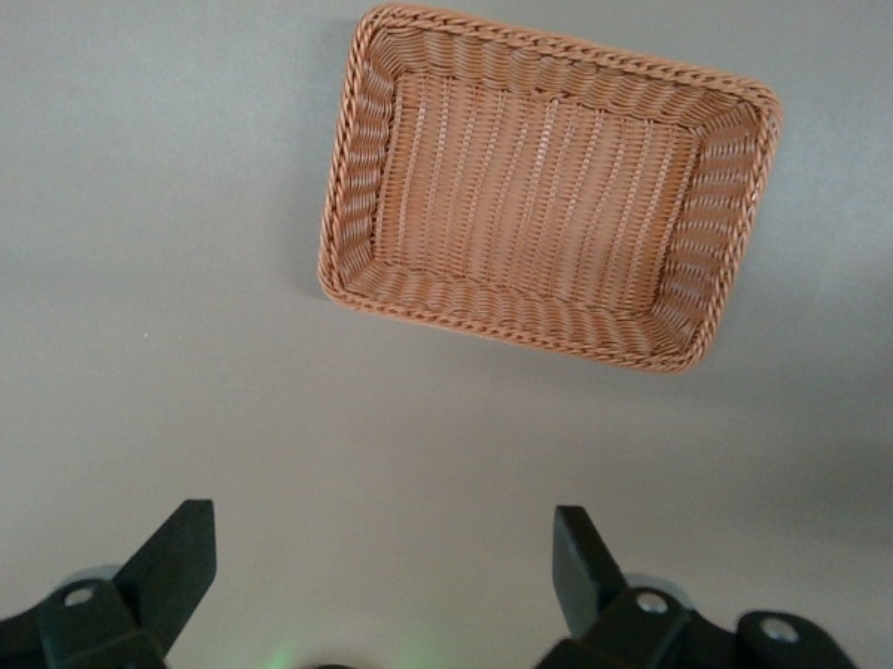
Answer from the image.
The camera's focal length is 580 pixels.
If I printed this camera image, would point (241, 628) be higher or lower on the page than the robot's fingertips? Lower
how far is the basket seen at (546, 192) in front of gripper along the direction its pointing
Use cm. About 37.5 cm
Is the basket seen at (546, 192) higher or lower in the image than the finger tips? Higher
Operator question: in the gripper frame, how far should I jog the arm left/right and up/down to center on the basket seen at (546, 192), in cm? 12.4 cm right, then 14.5 cm up
